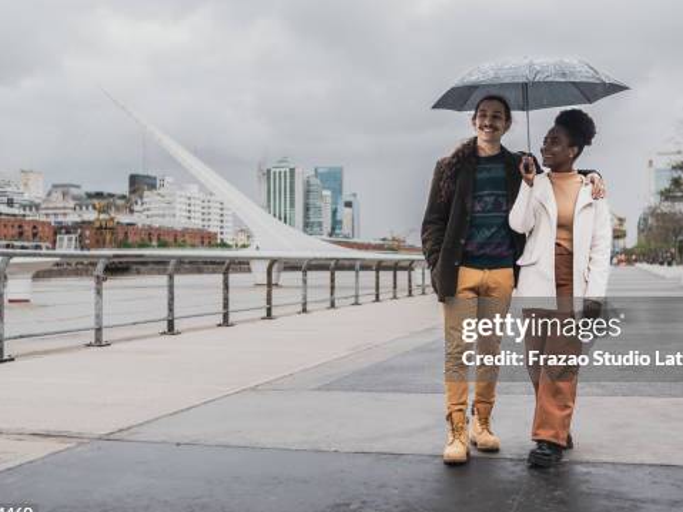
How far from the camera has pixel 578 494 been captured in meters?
3.91

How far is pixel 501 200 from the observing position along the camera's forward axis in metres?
4.46

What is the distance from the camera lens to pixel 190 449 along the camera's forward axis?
498 centimetres

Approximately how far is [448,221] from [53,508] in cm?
225

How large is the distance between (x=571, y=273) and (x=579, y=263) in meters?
0.08

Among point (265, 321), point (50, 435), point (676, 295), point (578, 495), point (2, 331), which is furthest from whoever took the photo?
point (676, 295)

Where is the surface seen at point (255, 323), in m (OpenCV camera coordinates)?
(-1.42, 1.11, 14.91)

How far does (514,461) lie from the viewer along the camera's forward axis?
4568mm

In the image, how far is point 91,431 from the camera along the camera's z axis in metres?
5.49

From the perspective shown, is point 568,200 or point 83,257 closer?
point 568,200

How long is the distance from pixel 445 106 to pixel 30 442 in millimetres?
3195

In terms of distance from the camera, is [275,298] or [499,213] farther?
[275,298]

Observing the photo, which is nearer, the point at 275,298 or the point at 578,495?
the point at 578,495

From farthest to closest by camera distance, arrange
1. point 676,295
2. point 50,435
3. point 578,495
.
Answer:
point 676,295, point 50,435, point 578,495

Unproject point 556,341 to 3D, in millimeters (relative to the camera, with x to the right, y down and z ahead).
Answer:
(1080, 429, 4467)

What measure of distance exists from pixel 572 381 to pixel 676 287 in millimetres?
26073

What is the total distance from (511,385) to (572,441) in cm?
234

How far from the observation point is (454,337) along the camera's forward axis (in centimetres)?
459

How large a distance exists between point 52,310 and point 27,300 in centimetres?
178

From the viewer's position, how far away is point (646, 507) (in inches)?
146

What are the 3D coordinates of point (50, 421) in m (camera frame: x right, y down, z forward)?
(-1.87, 1.06, 5.81)

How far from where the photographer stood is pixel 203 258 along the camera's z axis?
13.6 meters

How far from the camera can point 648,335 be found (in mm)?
11287
